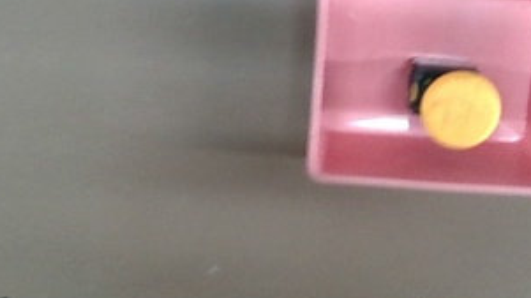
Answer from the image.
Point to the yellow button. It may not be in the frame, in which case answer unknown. [459, 108]
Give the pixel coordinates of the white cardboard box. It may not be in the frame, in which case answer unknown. unknown
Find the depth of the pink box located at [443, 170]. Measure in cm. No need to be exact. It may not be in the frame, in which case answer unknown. 38 cm.
